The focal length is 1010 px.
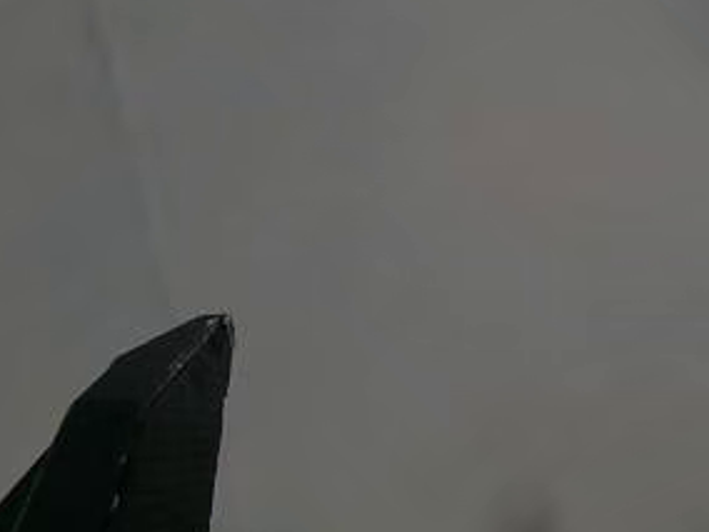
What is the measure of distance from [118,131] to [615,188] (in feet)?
0.491

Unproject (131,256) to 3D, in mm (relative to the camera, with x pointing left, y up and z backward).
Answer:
(60, 3, -280)

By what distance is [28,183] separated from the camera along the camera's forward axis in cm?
30.6

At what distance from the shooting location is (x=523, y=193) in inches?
11.39

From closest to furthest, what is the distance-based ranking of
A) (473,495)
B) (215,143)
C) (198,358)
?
1. (198,358)
2. (473,495)
3. (215,143)

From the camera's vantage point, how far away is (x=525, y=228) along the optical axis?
0.281m

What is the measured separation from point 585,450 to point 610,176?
0.297 ft

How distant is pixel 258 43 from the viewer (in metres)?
0.333

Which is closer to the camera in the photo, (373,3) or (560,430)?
(560,430)

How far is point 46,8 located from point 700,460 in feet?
0.858

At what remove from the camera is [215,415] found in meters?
0.111

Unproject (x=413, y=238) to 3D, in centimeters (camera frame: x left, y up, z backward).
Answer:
(-1.6, 0.8, -27.8)

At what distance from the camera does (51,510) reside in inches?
3.11

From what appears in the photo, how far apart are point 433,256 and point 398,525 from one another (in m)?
0.076

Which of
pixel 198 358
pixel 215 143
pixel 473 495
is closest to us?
pixel 198 358

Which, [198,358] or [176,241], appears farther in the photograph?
[176,241]

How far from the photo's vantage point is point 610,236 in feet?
0.918

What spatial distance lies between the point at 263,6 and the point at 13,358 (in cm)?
14.8

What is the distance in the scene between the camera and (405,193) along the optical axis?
28.9 cm

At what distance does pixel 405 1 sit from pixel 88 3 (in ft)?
0.358

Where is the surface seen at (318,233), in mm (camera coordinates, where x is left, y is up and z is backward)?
(10, 9, -279)

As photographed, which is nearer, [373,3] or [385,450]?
[385,450]

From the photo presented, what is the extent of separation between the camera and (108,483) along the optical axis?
3.17 inches
